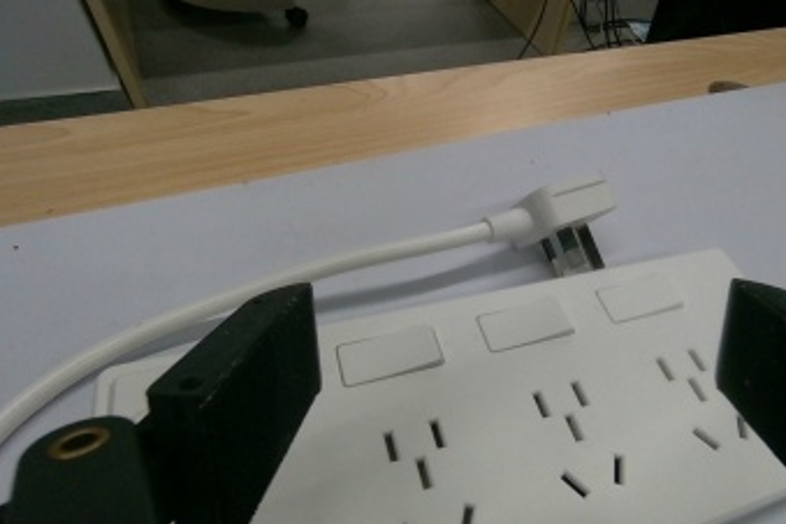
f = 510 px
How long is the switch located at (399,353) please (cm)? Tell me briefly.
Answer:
close to 2.9 cm
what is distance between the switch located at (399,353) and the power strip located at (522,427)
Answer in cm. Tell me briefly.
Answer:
About 4.1 cm.
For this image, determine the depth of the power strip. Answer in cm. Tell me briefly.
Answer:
Estimated at 14.0 cm.
